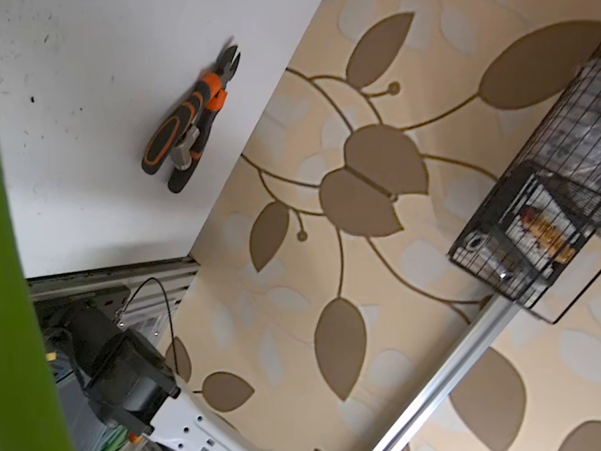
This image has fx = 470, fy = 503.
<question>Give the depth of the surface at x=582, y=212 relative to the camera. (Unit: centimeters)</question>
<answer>61.1 cm</answer>
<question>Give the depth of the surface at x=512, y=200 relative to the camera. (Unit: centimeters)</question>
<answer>56.3 cm</answer>
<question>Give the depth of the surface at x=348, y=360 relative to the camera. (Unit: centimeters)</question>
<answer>75.0 cm</answer>
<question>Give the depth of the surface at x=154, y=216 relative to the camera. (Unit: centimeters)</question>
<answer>55.8 cm</answer>
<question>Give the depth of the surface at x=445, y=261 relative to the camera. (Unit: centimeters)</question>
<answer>72.2 cm</answer>
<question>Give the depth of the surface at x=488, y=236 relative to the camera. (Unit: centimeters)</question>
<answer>57.2 cm</answer>
